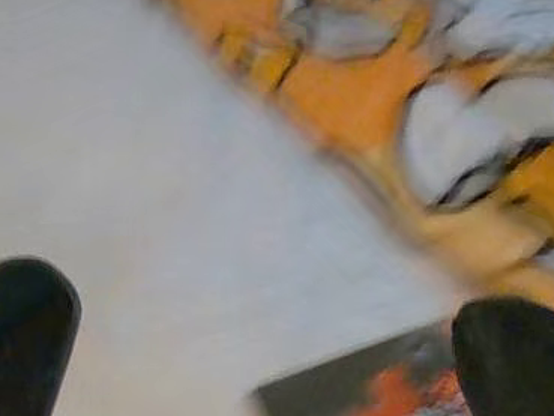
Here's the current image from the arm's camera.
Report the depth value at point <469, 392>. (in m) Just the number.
0.103
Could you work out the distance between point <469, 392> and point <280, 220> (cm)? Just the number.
25.1
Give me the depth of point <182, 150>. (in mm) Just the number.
411
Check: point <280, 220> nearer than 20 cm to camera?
no
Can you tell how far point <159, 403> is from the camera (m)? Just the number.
0.254
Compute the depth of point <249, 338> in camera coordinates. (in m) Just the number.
0.282
